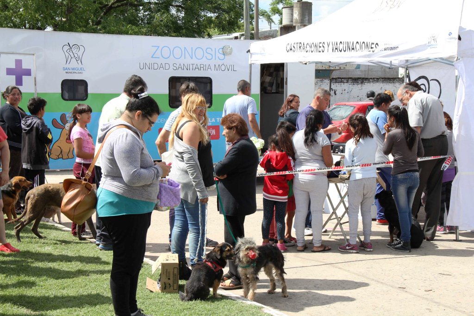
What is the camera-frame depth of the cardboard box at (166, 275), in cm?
474.2
